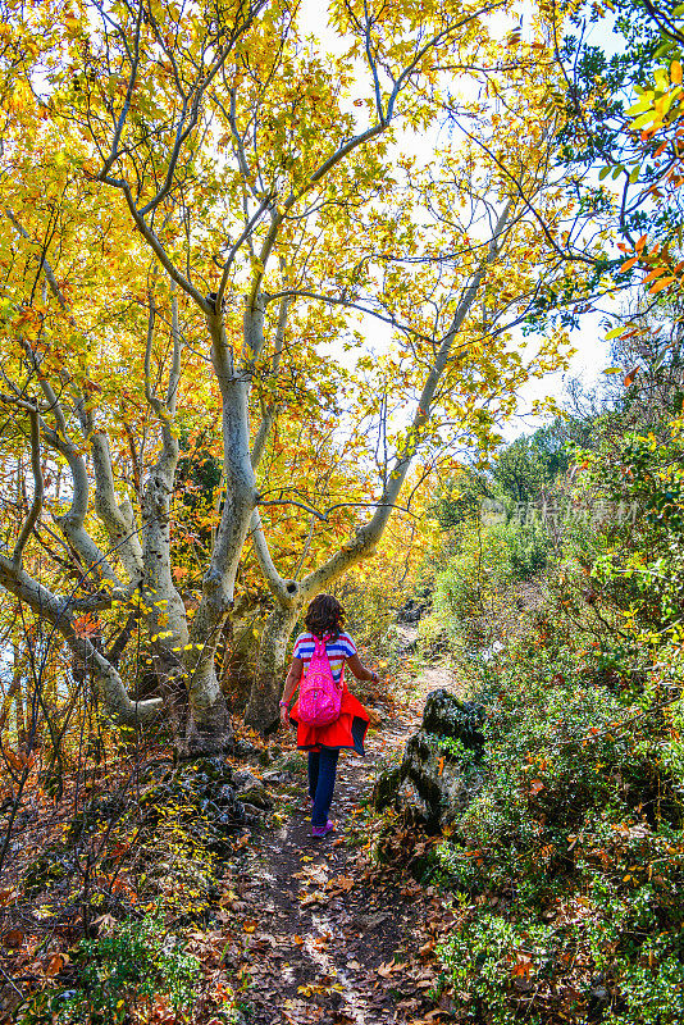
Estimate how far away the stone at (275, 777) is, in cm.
605.9
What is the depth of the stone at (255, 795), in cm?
525.8
